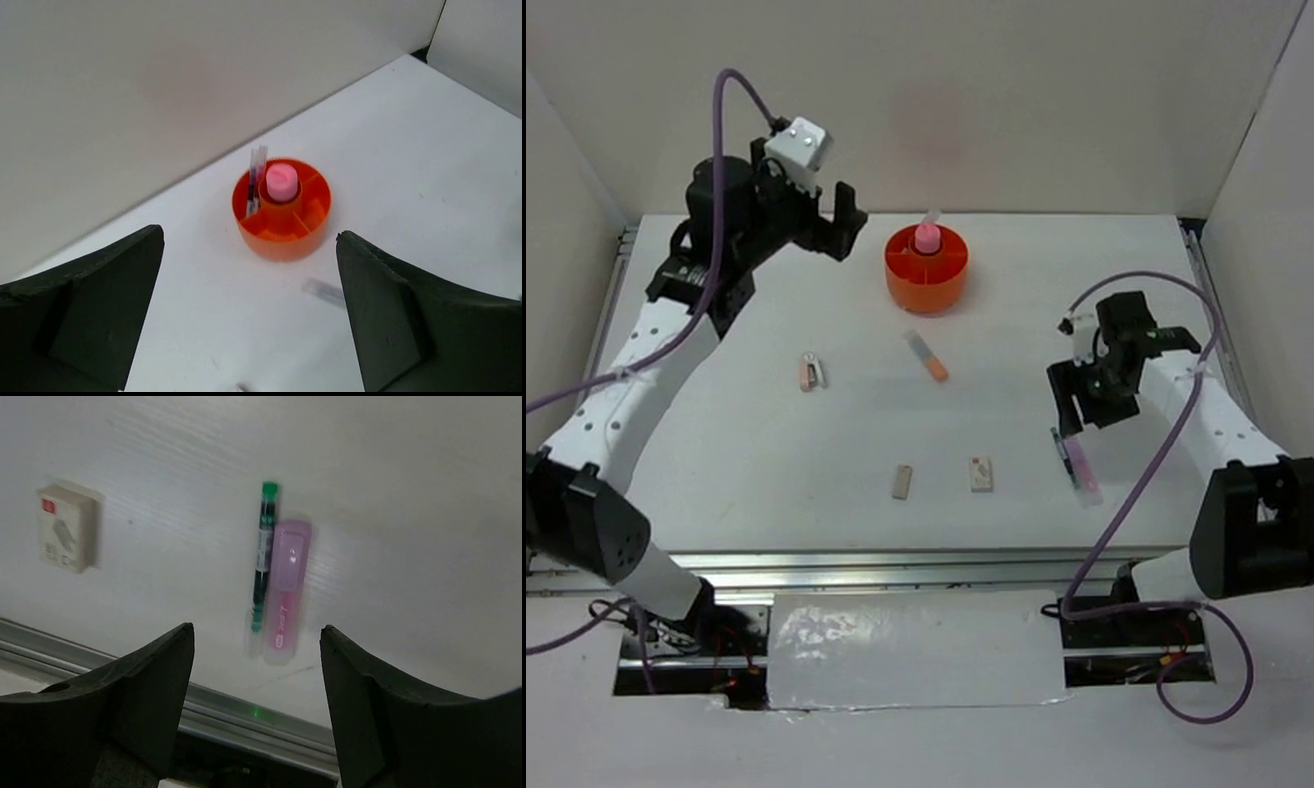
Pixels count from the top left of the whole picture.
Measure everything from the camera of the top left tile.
**Would the hand remain short of the pink glue stick at (282, 181) following a 30 cm forward move along its axis?**
No.

**Looking at this frame, should the TCP go left to align with the pink glue stick at (282, 181)?**
No.

